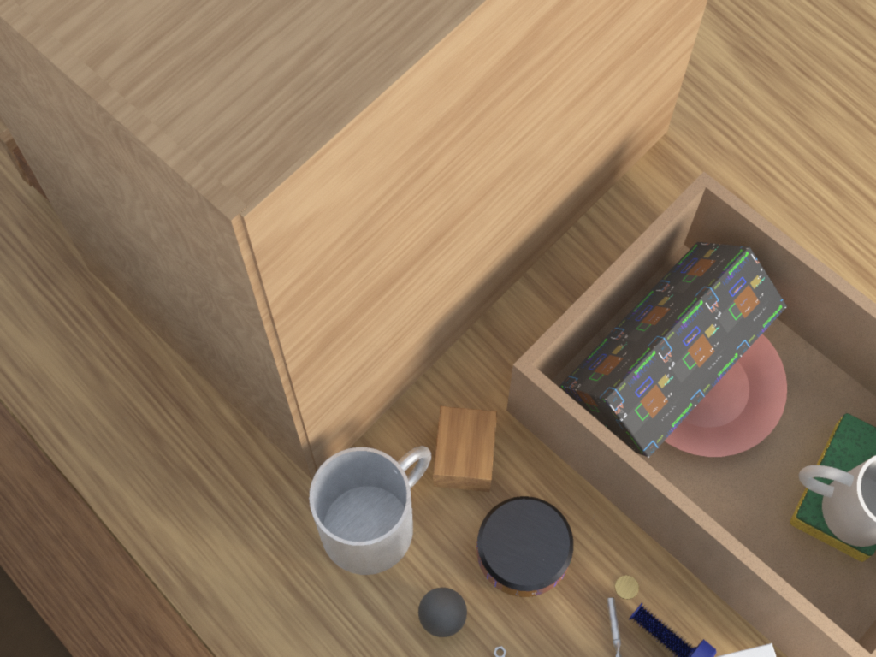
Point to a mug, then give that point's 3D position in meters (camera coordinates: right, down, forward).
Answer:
(847, 500), at (0.344, 0.145, 1.109)

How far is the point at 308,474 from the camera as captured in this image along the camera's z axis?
1209 mm

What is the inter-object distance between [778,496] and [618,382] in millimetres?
206

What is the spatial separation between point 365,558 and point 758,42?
0.700 m

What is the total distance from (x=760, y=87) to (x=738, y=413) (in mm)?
367

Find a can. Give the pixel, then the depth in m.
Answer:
(524, 546), 1.157 m

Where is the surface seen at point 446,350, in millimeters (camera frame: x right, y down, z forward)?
(9, 21, 1264)

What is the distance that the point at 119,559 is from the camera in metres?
1.962

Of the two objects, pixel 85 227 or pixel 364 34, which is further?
pixel 85 227

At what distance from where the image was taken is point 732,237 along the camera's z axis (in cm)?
122.7

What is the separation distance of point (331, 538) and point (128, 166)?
15.36 inches

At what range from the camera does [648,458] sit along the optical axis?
122.1 cm

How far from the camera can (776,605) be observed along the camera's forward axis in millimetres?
1080

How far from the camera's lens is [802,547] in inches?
46.81

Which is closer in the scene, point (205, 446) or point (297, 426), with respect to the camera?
point (297, 426)

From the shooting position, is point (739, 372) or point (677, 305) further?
point (739, 372)

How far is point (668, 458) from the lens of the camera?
1221mm

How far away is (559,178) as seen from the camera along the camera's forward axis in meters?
1.171

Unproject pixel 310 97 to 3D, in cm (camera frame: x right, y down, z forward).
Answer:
(-7.5, -13.5, 77.0)
